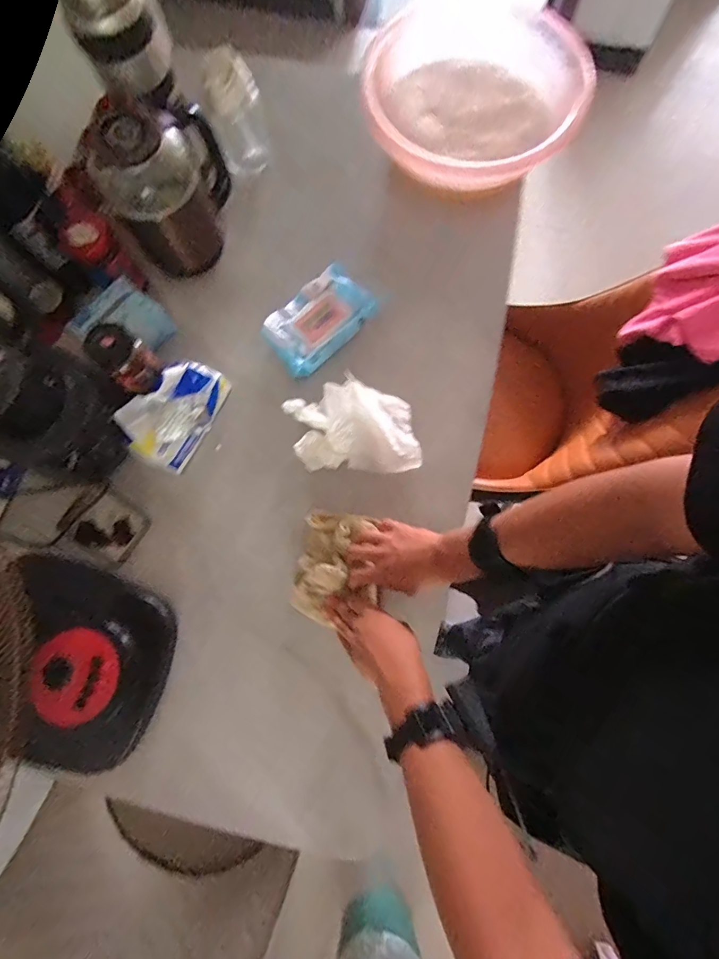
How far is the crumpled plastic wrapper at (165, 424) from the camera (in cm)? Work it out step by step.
Endpoints: (200, 363), (140, 457)
True span: about 16.7 cm
Apparent span = sqrt((200 - 140)^2 + (457 - 363)^2) = 112 px
Focal length: about 420 px
Depth = focal length * true span / apparent span = 420 * 16.7 / 112 = 62.6 cm
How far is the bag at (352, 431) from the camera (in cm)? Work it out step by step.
Endpoints: (281, 410), (411, 411)
True span: about 19.7 cm
Apparent span = sqrt((411 - 281)^2 + (411 - 410)^2) = 130 px
Depth = focal length * true span / apparent span = 420 * 19.7 / 130 = 63.6 cm
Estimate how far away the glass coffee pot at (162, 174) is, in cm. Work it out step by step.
Endpoints: (93, 112), (221, 255)
True span: about 29.4 cm
Apparent span = sqrt((221 - 93)^2 + (255 - 112)^2) = 192 px
Depth = focal length * true span / apparent span = 420 * 29.4 / 192 = 64.3 cm
